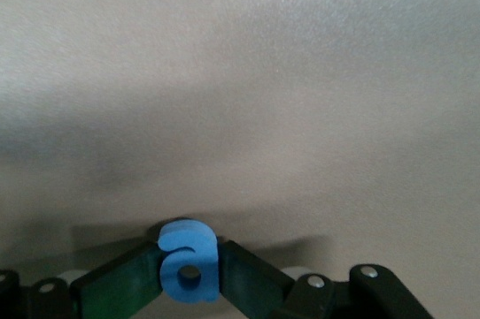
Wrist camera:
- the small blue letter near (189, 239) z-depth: 13.3 cm
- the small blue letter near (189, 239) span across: 2.1 cm
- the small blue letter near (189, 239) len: 3.3 cm
